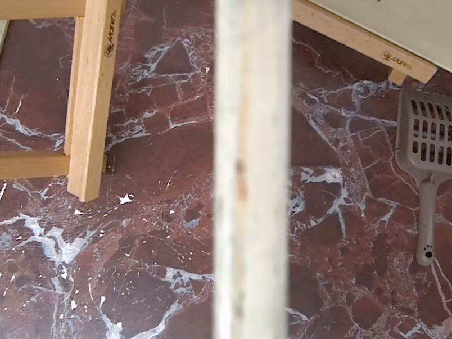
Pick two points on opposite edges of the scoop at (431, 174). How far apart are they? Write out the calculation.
True size ≈ 19.3 cm
Edges: (426, 265), (437, 95)
Size in pixels = sqrt((437 - 426)^2 + (265 - 95)^2) = 170 px
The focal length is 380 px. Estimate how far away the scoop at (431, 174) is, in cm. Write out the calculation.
Distance from the camera = focal length * true size / size in pixels = 380 * 19.3 / 170 = 43.1 cm
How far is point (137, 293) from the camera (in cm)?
40.3
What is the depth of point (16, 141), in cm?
40.8
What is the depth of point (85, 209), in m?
0.407
